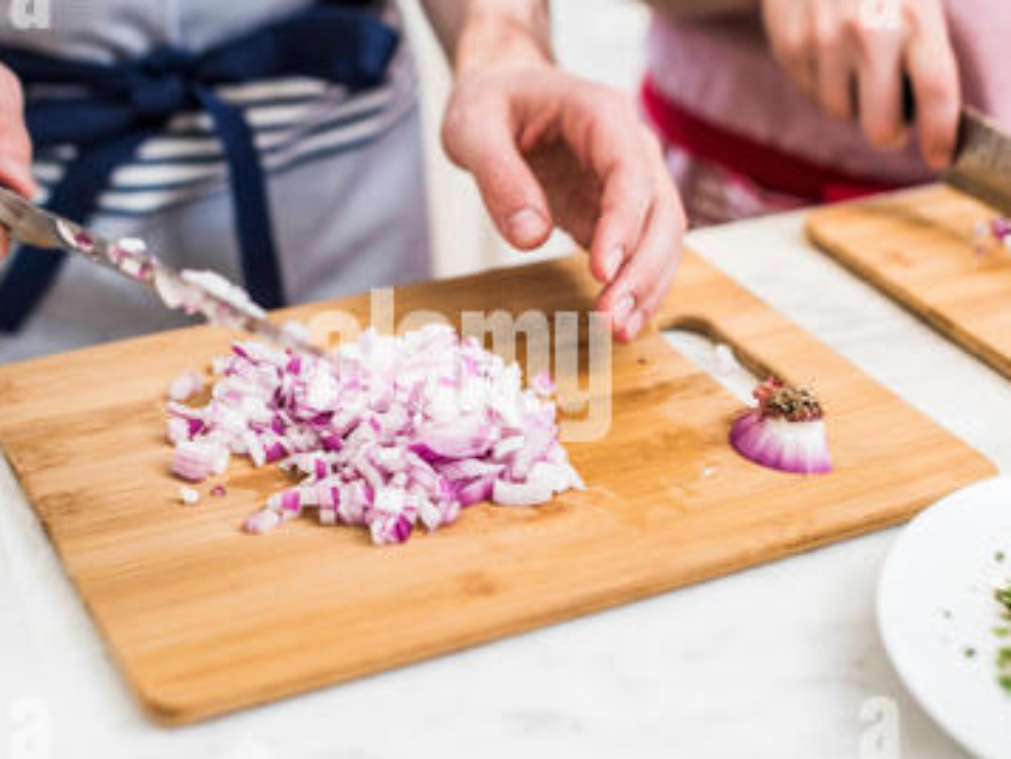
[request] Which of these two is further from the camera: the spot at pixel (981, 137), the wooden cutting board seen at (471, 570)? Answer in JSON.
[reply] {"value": "spot at pixel (981, 137)"}
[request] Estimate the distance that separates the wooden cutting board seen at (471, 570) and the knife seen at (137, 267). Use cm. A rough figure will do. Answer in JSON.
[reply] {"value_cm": 18}
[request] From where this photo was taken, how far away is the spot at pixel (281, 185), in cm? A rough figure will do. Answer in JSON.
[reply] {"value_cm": 111}
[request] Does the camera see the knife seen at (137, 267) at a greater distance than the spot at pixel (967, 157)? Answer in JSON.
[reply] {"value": false}
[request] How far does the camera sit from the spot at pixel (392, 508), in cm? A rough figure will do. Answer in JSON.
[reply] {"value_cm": 78}
